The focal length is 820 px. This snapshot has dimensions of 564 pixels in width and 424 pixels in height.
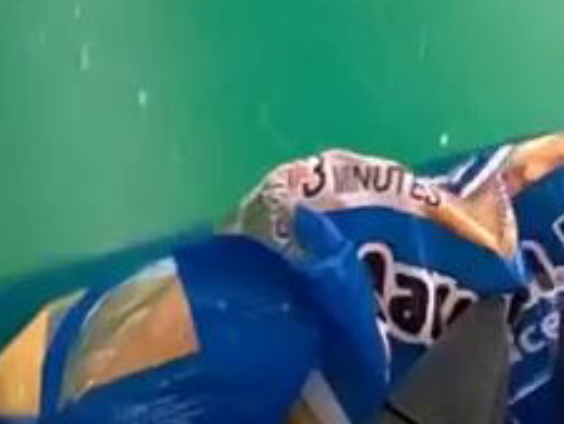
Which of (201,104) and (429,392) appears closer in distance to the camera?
(429,392)

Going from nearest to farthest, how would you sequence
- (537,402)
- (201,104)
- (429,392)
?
(429,392), (537,402), (201,104)

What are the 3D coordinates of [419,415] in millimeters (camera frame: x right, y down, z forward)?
(13, 18, 73)

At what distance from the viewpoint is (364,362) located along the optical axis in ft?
0.344

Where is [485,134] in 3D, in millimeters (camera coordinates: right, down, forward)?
(66, -25, 258)

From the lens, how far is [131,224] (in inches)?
9.51

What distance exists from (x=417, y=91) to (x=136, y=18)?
0.105 m

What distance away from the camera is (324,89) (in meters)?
0.277

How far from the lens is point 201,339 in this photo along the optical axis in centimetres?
11.2

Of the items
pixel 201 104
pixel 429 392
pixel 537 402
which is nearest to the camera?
pixel 429 392

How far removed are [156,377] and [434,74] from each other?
0.196 meters

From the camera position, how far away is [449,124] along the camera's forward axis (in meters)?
0.263

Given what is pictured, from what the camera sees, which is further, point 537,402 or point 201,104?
point 201,104

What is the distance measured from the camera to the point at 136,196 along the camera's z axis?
24.9 cm

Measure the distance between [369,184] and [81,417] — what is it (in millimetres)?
49

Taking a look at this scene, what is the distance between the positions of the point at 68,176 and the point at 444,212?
0.535 feet

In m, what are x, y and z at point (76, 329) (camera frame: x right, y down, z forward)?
(-0.027, 0.016, 0.123)

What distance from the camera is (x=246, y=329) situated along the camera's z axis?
11.1 centimetres

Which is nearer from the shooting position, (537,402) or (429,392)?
(429,392)

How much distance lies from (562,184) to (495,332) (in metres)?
0.036

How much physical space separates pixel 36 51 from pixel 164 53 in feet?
0.136

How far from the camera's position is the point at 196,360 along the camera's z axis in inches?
4.35

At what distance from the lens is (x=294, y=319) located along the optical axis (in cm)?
11.1
